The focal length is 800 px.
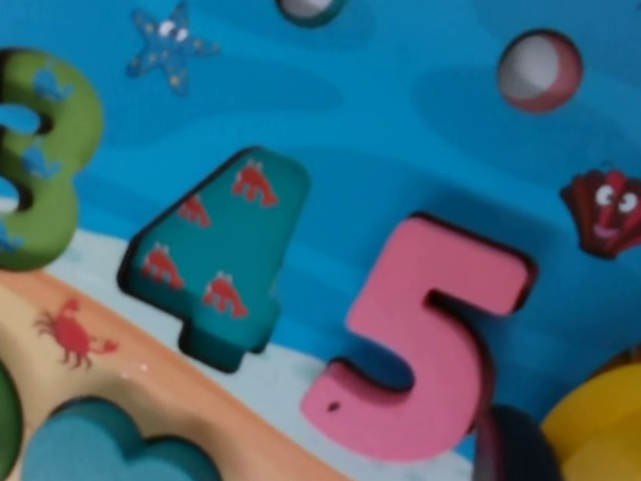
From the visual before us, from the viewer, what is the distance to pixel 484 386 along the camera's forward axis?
4.16 inches

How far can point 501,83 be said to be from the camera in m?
0.11

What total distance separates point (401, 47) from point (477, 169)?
1.9cm

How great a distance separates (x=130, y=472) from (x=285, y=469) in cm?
2.3

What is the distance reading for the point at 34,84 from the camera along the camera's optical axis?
123mm

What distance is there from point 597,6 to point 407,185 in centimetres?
3.2

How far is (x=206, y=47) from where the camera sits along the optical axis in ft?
0.38

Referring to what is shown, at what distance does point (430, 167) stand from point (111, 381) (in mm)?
58

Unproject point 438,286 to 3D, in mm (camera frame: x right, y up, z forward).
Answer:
(15, -6, 105)

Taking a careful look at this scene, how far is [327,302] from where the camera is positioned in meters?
0.11

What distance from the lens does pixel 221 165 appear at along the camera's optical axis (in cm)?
11.6

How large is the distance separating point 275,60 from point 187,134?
1.7 cm

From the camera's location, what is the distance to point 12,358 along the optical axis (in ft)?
0.42

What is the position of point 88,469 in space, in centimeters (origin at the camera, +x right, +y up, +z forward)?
(-3.4, -3.4, 11.9)

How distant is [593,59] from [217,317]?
63 mm

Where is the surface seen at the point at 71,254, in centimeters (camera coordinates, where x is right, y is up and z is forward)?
(-3.8, -0.2, 12.3)

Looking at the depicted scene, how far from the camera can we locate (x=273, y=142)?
0.11m

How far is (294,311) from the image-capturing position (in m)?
0.12

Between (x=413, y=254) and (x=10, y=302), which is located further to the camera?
(x=10, y=302)
